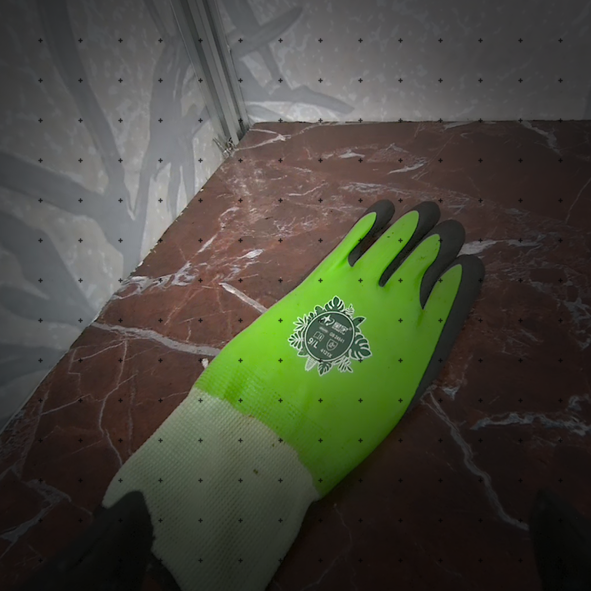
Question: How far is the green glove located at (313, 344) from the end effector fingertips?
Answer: 117 mm from the fingertips.

